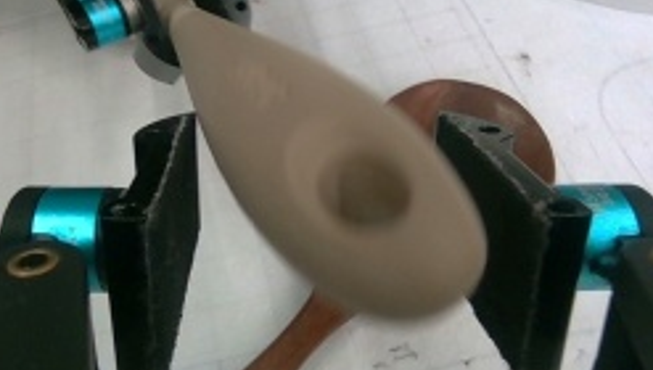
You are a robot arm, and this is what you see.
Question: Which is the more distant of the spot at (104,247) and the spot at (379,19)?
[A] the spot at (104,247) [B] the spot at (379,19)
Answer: [B]

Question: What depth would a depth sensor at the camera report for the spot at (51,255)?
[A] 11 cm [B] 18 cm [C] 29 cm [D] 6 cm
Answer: [D]

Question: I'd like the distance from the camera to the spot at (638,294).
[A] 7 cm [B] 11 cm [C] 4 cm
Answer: [A]

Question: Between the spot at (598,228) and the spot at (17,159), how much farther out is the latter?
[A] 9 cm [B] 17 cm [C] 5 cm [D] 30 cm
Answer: [B]

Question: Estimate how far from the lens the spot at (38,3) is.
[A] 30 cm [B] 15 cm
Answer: [A]

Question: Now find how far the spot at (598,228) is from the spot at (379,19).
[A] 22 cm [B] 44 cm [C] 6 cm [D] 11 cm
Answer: [A]

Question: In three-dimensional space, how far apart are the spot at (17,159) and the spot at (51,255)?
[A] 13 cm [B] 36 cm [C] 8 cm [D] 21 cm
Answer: [D]

